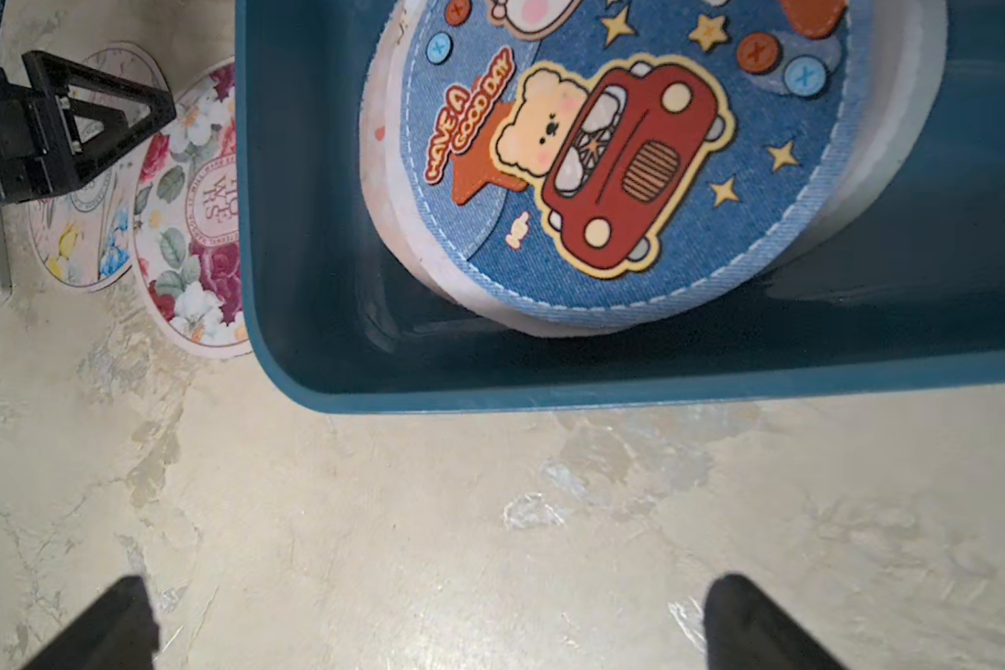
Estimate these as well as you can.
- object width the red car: 49 mm
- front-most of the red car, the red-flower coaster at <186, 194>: The red car
